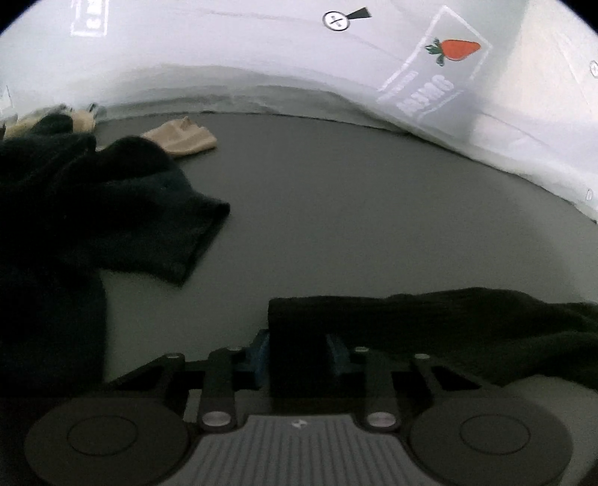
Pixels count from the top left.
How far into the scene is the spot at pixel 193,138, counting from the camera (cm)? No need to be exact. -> 26
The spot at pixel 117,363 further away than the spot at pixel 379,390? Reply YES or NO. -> YES
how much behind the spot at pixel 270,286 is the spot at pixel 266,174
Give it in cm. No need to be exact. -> 6
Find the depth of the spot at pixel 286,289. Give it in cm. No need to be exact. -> 19
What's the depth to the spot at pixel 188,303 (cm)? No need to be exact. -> 17
